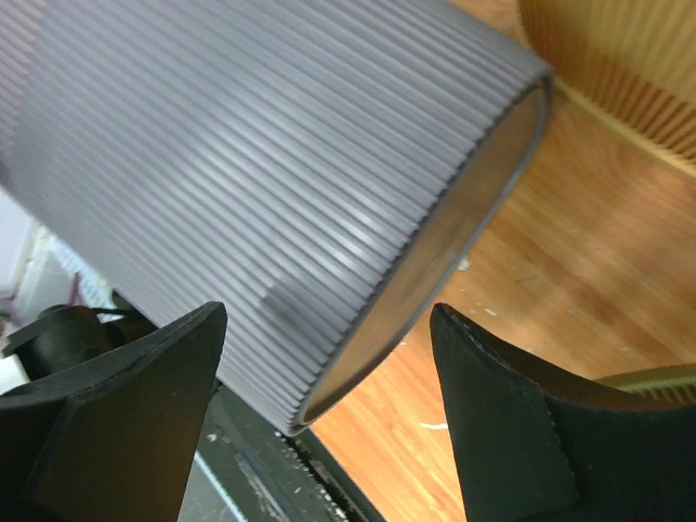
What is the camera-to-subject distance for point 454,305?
1.101ft

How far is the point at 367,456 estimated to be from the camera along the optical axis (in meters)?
0.39

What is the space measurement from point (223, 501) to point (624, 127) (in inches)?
20.94

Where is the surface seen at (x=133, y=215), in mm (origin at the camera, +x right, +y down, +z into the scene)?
(-85, -17, 170)

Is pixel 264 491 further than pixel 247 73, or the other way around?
pixel 264 491

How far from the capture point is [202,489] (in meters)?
0.51

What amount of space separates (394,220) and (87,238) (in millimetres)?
143

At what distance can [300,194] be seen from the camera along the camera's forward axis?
140mm

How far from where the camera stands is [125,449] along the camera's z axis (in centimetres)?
8.2

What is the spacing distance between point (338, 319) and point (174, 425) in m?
0.06

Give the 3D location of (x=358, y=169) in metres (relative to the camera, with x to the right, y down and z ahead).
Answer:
(0.004, -0.028, 0.133)

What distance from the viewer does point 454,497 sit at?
0.35 meters

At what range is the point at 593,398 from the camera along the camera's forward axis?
0.07 m

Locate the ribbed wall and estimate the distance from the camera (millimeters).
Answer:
(271, 141), 142 millimeters

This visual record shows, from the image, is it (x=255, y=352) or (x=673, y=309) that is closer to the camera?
(x=255, y=352)

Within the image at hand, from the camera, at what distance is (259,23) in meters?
0.14

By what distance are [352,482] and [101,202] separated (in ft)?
1.14
